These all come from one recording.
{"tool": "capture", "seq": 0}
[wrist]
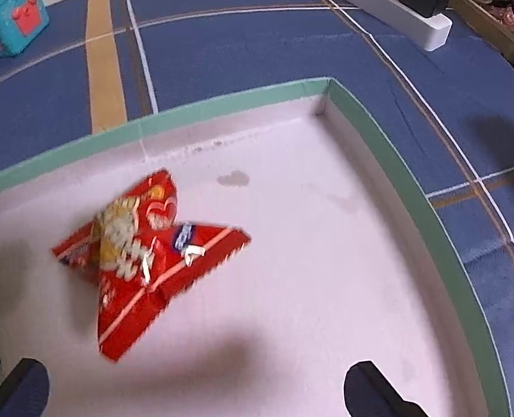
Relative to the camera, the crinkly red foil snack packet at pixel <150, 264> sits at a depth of 12.6 cm.
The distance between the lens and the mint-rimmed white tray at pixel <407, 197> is 18.2 cm.
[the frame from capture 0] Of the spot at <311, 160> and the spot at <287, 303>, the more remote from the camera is the spot at <311, 160>.
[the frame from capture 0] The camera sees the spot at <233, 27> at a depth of 28.7 cm.
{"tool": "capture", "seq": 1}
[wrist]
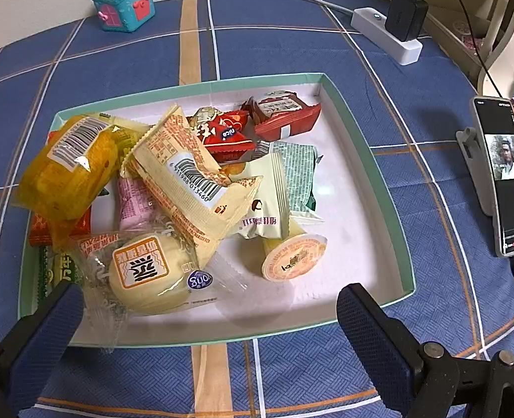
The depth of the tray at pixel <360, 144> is 26.0 cm.
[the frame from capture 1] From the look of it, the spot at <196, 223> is 17.4 cm from the camera.
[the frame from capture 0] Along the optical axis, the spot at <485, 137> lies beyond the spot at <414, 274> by 6.6 cm.
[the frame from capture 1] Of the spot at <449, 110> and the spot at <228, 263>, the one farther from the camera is the spot at <449, 110>.
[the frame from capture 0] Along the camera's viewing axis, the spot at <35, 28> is 29.3 cm out.
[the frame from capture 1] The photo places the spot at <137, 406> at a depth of 17.0 cm.
